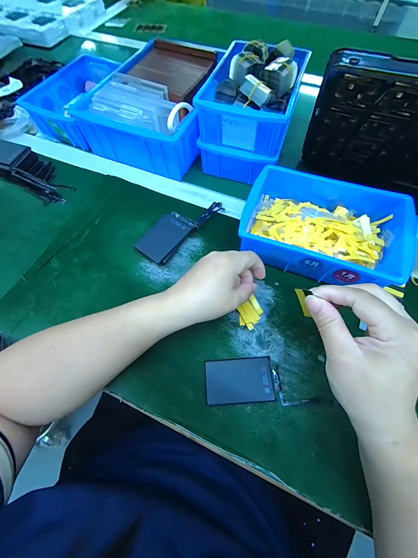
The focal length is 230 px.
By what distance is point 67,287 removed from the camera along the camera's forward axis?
0.328m

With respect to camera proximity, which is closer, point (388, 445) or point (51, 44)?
point (388, 445)

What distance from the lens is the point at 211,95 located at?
13.94 inches

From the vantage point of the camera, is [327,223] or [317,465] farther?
[327,223]

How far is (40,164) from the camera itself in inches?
16.30

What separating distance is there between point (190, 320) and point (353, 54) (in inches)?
11.23

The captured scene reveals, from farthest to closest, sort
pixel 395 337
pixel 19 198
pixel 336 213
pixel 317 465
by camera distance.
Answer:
1. pixel 19 198
2. pixel 336 213
3. pixel 317 465
4. pixel 395 337

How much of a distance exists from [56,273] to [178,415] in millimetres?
257

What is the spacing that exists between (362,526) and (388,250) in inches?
11.62

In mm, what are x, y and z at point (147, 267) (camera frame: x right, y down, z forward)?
(-91, -17, 340)

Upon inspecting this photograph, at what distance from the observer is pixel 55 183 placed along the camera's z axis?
0.417 meters

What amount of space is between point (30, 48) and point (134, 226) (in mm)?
763

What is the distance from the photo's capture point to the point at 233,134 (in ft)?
1.118

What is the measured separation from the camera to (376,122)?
27.8cm

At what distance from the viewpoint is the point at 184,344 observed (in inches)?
11.39

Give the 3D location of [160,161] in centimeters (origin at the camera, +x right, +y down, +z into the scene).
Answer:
(-8.2, -20.0, 39.4)

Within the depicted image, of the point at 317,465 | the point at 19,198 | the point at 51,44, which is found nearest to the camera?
the point at 317,465

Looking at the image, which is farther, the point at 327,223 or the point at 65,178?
the point at 65,178

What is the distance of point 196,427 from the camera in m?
0.250

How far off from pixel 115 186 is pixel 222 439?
415mm

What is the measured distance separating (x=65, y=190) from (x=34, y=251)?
0.421ft

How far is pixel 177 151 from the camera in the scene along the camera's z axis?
14.58 inches

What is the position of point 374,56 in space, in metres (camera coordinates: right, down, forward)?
(0.144, -0.192, 0.200)
